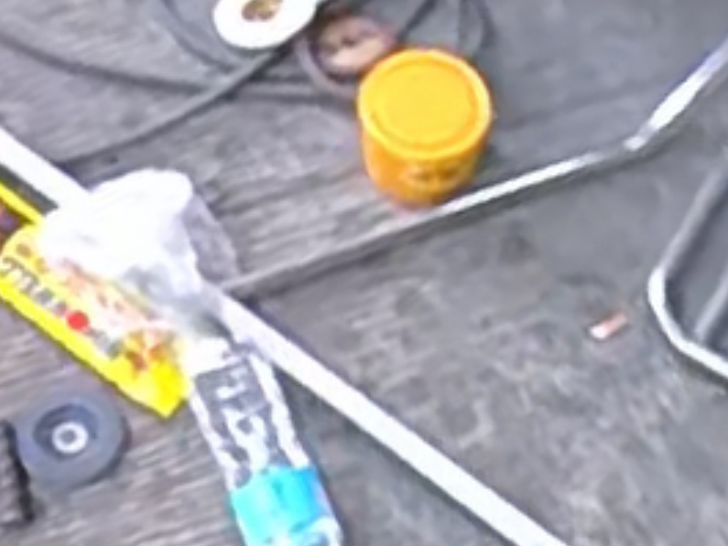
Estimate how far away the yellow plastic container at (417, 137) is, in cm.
166.0
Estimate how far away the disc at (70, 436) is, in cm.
156.7
